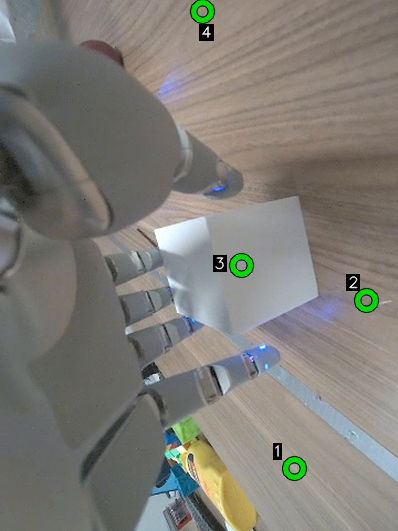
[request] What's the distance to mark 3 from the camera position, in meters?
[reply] around 0.135 metres
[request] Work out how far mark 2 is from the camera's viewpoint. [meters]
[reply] around 0.140 metres
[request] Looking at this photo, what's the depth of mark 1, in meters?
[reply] around 0.244 metres
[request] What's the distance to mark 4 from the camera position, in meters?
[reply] around 0.167 metres
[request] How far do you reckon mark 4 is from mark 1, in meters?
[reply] around 0.388 metres
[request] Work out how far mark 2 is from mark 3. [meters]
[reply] around 0.067 metres
